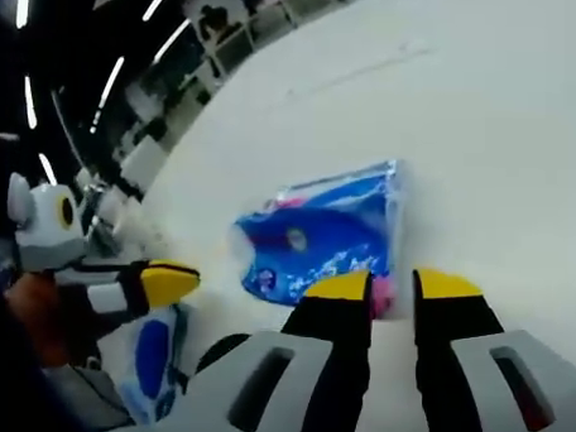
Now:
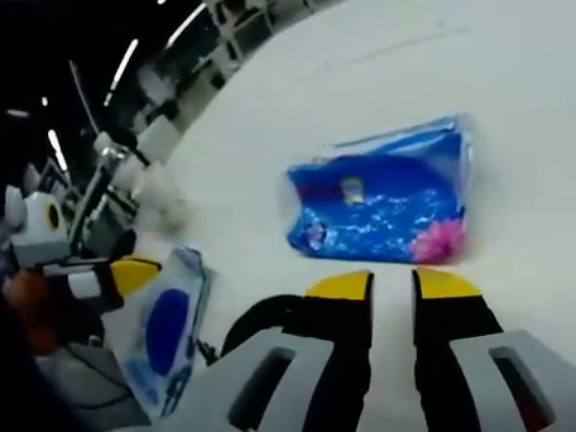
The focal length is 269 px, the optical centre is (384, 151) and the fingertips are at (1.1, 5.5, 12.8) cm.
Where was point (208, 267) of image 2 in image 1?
[184, 303]
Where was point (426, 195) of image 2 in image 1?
[361, 248]
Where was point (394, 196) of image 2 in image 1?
[333, 248]
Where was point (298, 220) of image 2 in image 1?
[251, 266]
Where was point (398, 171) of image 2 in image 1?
[334, 224]
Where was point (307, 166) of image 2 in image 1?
[256, 215]
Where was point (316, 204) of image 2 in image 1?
[266, 251]
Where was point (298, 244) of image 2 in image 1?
[252, 288]
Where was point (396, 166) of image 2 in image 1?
[331, 219]
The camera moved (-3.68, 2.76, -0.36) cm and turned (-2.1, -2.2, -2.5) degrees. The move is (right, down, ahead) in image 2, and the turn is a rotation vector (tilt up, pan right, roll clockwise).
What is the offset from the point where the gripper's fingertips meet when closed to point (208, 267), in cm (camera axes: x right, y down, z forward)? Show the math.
Same point in image 1: (184, 303)
Lens distortion: too large to triangulate
Depth by eye ≈ 21.0 cm
Right of the camera ≈ -17.8 cm
Down from the camera ≈ 11.8 cm
Offset = (right, down, depth) - fingertips = (-17.8, 11.8, 21.0) - (1.1, 5.5, 12.8) = (-18.9, 6.3, 8.2) cm
Would closing now pinch that exact spot? no
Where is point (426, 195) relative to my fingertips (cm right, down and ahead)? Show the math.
Same point in image 1: (361, 248)
Lens distortion: small
Corrected for the turn = (361, 248) rotated by (2.1, 2.2, 2.5) degrees = (368, 236)
Disparity in x = 368 - 426 = -58 px
Pixels from centre = 368 - 384 = -16 px
Depth = (focal length · move right - pixels from centre · move ahead) / disparity = (269 · (-3.68) - (-16) · (-0.36)) / (-58) = (-989.92 - 5.76) / (-58) = -995.68 / (-58) = 17.2 cm
Right of the camera = (x - centre x) · depth / focal length = (426 - 384) · 17.2 / 269 = 2.7 cm
Down from the camera = (y - centre y) · depth / focal length = (195 - 151) · 17.2 / 269 = 2.8 cm
Offset = (right, down, depth) - fingertips = (2.7, 2.8, 17.2) - (1.1, 5.5, 12.8) = (1.6, -2.7, 4.4) cm
Would closing now pinch that exact spot? no
